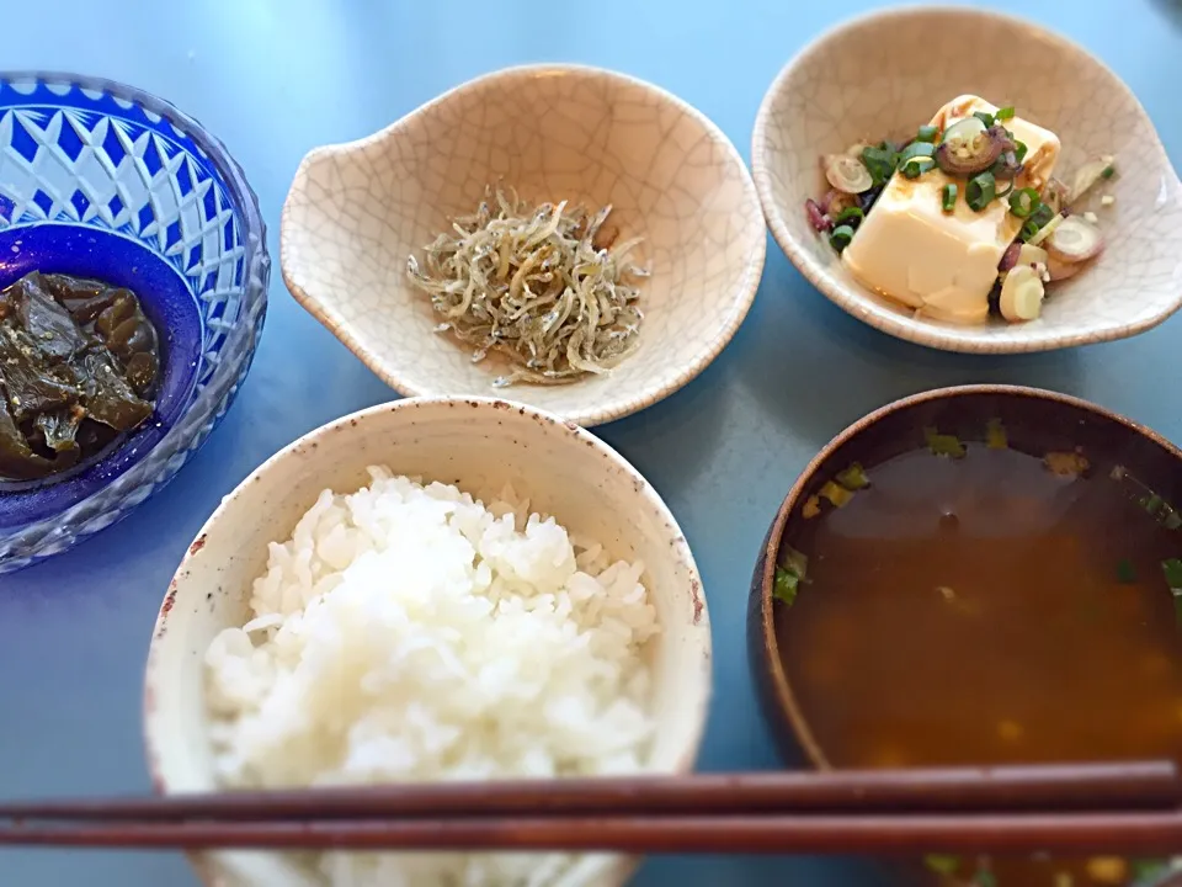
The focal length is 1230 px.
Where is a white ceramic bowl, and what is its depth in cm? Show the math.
Location: (542, 165)
Edges: (280, 235), (760, 221)
Apparent size = √((760 − 280)² + (235 − 221)²) = 480 px
Physical size ≈ 12.3 cm
Distance from the camera = focal length × physical size ÷ apparent size = 1230 × 12.3 ÷ 480 = 31.5 cm
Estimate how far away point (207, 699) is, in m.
0.231
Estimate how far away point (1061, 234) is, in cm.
31.9
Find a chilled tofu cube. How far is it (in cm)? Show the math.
Location: (941, 238)
Edges: (889, 297), (1032, 125)
Apparent size = √((1032 − 889)² + (297 − 125)²) = 224 px
Physical size ≈ 5.6 cm
Distance from the camera = focal length × physical size ÷ apparent size = 1230 × 5.6 ÷ 224 = 30.8 cm
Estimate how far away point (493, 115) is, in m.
0.327
